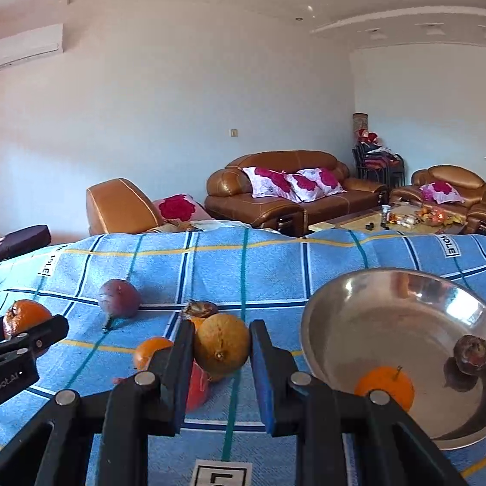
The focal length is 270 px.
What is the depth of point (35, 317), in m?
0.158
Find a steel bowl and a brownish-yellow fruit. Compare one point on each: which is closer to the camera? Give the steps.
Steel bowl: pixel (368, 320), depth ≈ 25.2 cm
Brownish-yellow fruit: pixel (222, 337), depth ≈ 10.7 cm
Depths: 10.7 < 25.2
Closer to the camera: brownish-yellow fruit
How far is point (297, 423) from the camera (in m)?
0.065
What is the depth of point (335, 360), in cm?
21.4
